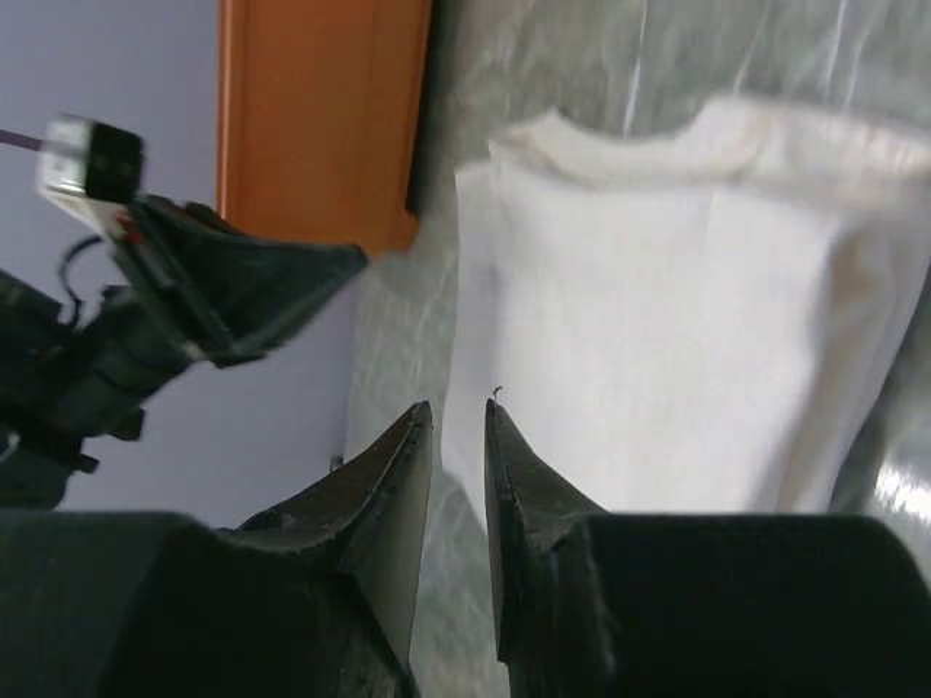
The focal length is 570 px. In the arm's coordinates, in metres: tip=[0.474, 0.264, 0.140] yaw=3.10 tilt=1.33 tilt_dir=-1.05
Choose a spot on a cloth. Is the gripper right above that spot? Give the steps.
Cloth: pixel (687, 306)
Where the gripper would land: (730, 413)
Gap right in the picture ≈ -0.017 m
Gap up in the picture ≈ 0.038 m
Picture right, in the arm's axes = (cos(yaw), sin(yaw)) = (cos(3.10), sin(3.10)) = (-0.999, 0.042)
Picture up, in the arm's axes = (-sin(yaw), cos(yaw)) = (-0.042, -0.999)
Move = gap right * picture right + gap up * picture up = -0.017 * (-0.999, 0.042) + 0.038 * (-0.042, -0.999) = (0.015, -0.039) m
Goal = tip + move = (0.474, 0.264) + (0.015, -0.039) = (0.489, 0.225) m
Length of the move = sqrt(0.015^2 + (-0.039)^2) = 0.042 m
Lined up (within 0.02 m)? 0.042 >= 0.02, so no
